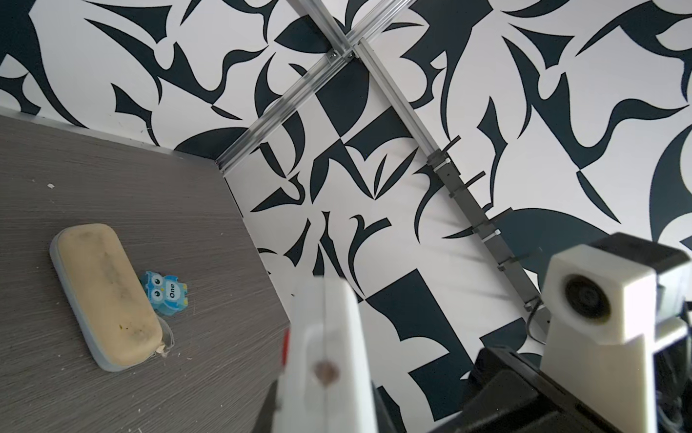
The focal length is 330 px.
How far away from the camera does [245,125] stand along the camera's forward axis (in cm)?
81.7

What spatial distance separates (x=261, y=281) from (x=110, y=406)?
380mm

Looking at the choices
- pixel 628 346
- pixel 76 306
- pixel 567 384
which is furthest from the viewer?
pixel 76 306

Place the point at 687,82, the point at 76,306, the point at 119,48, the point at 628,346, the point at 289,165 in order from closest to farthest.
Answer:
the point at 628,346 → the point at 76,306 → the point at 119,48 → the point at 687,82 → the point at 289,165

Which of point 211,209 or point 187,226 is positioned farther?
point 211,209

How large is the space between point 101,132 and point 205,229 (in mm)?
251

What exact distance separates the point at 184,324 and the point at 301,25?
56.5 centimetres

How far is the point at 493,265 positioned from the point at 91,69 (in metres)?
0.767

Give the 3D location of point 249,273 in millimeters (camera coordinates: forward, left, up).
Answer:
(700, 212, -115)

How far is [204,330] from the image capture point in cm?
52.0

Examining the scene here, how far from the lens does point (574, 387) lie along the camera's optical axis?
178 mm

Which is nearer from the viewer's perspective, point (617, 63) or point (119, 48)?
point (119, 48)

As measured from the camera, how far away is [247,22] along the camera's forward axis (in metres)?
0.577

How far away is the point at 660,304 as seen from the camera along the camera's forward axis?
0.148m

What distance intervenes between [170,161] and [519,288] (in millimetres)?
724

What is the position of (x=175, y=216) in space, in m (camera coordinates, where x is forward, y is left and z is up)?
(0.598, 0.326, 0.000)

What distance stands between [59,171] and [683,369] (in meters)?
0.665

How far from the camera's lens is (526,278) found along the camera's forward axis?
0.617 meters

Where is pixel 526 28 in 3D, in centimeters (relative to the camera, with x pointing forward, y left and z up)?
(65.4, -34.0, 33.5)

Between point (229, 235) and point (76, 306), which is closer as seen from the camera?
point (76, 306)

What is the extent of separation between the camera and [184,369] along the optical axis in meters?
0.454

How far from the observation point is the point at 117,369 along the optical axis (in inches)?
14.27

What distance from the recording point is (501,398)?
16.9cm
